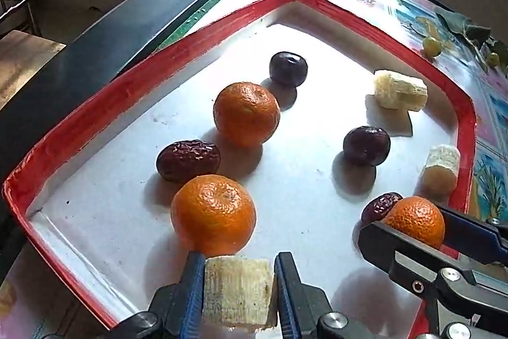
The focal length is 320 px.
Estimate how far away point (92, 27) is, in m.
0.215
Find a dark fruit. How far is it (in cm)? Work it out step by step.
Pixel: (185, 159)
Edge pixels: (157, 169), (218, 150)
Size in pixels = sqrt((218 - 157)^2 + (169 - 150)^2) = 64 px
Physical size: about 3.1 cm
Depth = focal length * physical size / size in pixels = 320 * 3.1 / 64 = 15.5 cm
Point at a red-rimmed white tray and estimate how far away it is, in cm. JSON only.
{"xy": [88, 196], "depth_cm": 14.7}
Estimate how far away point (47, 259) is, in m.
0.100
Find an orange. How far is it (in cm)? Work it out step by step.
Pixel: (213, 210)
Edge pixels: (173, 199), (252, 232)
Size in pixels = sqrt((252 - 173)^2 + (232 - 199)^2) = 86 px
Physical size: about 3.5 cm
Depth = focal length * physical size / size in pixels = 320 * 3.5 / 86 = 13.0 cm
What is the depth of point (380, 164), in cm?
19.1
